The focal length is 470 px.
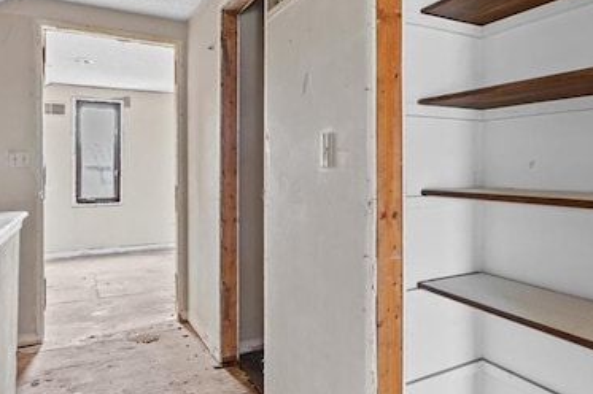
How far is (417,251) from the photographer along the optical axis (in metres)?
1.59

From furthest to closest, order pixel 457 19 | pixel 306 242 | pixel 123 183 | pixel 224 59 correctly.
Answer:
pixel 123 183 > pixel 224 59 > pixel 306 242 > pixel 457 19

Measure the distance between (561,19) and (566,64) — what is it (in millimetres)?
144

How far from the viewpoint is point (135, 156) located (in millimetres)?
7395

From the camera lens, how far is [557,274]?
1.42 meters

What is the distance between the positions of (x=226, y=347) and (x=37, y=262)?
151cm

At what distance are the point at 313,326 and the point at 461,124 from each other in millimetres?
956

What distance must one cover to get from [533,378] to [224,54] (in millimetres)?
2503

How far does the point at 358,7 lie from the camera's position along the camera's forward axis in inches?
58.3

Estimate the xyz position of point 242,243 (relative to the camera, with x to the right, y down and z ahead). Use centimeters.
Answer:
(-34, 31, 330)

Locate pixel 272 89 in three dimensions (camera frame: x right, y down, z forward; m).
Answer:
(-0.10, -0.50, 2.19)

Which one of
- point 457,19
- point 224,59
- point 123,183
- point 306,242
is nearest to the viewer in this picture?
point 457,19

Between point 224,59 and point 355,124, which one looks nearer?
point 355,124

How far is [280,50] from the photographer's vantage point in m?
2.09

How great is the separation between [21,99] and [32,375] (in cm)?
181

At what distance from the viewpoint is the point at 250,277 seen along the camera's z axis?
3.31m

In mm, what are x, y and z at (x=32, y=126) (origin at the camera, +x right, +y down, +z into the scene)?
(-1784, -503, 3589)

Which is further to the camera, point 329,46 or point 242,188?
point 242,188

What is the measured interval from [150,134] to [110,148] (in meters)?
0.56

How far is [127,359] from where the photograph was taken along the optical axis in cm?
329

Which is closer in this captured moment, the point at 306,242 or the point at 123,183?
the point at 306,242

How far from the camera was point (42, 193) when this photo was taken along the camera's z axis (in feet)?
11.9

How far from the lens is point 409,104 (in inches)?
61.0
